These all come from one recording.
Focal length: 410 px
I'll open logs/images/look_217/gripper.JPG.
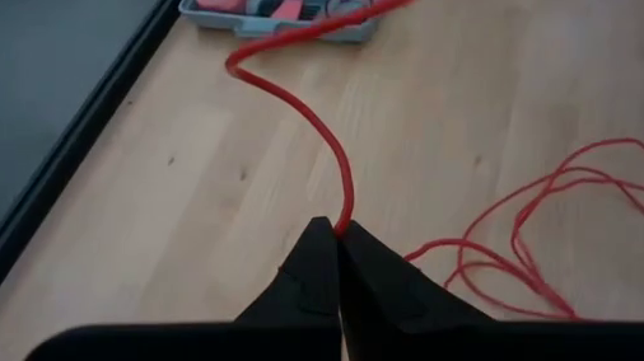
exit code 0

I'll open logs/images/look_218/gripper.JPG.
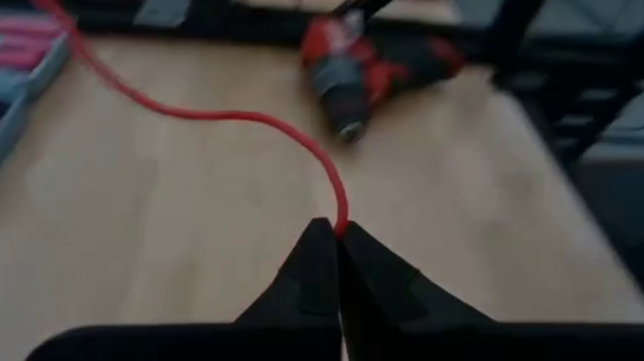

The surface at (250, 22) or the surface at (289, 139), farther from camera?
The surface at (250, 22)
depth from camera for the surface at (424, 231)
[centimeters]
33.7 cm
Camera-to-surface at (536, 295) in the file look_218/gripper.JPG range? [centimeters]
31.2 cm
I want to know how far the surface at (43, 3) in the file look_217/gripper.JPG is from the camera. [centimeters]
198.3 cm
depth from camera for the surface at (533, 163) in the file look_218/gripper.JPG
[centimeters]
41.6 cm
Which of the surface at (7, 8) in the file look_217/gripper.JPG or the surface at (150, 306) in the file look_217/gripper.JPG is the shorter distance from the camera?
The surface at (150, 306) in the file look_217/gripper.JPG
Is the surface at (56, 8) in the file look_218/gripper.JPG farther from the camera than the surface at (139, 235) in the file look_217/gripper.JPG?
Yes
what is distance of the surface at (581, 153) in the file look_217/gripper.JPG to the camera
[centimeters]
28.7 cm
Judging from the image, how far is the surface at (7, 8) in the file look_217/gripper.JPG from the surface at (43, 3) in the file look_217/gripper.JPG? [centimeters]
23.1 cm
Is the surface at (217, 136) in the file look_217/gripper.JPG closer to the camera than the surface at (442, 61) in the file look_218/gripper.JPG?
Yes
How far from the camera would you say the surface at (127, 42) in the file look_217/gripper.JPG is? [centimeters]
40.5 cm
